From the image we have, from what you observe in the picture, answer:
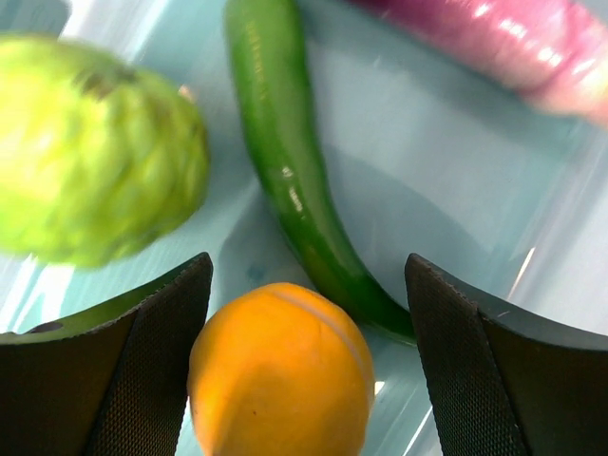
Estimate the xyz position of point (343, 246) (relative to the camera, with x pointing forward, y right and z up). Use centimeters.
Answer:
(13.5, 1.2, -1.0)

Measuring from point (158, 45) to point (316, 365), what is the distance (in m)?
0.150

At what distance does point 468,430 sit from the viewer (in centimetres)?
8.7

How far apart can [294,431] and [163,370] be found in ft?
0.124

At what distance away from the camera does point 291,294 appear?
0.110m

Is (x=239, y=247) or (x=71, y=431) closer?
(x=71, y=431)

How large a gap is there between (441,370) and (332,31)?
0.450 feet

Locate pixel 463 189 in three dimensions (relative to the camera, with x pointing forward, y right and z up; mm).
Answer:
(156, 64, 12)

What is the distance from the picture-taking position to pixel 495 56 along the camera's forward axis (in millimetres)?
129

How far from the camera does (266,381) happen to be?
0.092 m

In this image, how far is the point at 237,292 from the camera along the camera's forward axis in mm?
159

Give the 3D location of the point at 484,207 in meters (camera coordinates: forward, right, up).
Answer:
(0.155, 0.073, 0.004)

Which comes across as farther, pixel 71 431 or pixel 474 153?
pixel 474 153

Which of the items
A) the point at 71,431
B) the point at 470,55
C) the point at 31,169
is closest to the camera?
the point at 71,431

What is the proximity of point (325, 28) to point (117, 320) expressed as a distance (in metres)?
0.138

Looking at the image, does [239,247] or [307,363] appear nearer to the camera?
[307,363]

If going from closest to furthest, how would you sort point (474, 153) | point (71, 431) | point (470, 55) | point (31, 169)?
1. point (71, 431)
2. point (31, 169)
3. point (470, 55)
4. point (474, 153)

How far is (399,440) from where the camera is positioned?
15.5 centimetres

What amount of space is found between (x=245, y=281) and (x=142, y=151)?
0.253 feet

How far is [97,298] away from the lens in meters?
0.163

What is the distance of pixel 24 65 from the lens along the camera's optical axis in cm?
8.7

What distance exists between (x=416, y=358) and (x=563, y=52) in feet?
0.409

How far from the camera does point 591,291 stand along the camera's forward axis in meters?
0.153
